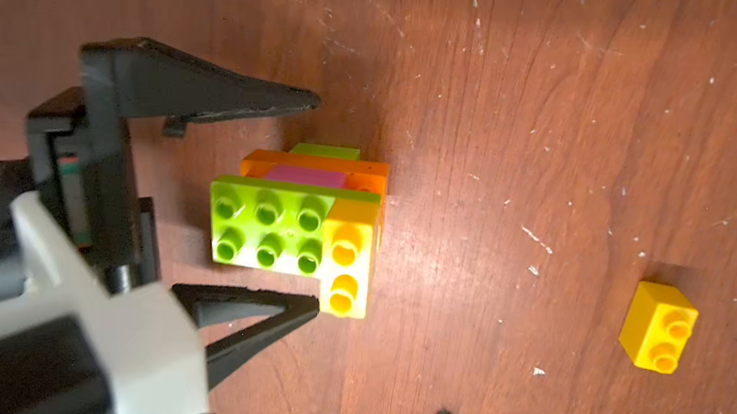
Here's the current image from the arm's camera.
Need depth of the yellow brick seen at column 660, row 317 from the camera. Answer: Roughly 19.0 cm from the viewpoint.
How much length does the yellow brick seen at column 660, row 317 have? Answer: 3.7 cm.
